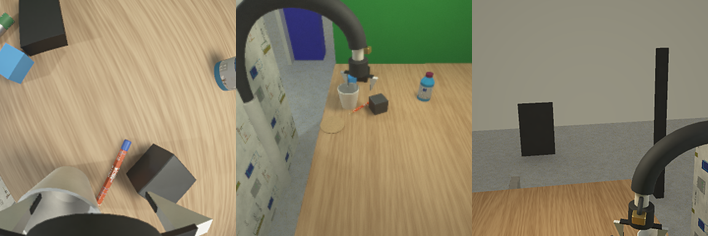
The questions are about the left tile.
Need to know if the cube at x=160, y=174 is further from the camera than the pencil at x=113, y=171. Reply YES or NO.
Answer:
NO
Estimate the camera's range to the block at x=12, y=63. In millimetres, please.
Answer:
135 millimetres
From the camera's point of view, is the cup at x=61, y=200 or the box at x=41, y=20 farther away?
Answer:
the cup
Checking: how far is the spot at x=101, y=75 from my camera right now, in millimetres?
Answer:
193 millimetres
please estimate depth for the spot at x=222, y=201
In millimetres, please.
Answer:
260 millimetres
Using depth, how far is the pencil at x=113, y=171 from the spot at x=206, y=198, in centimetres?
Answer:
22.5 centimetres
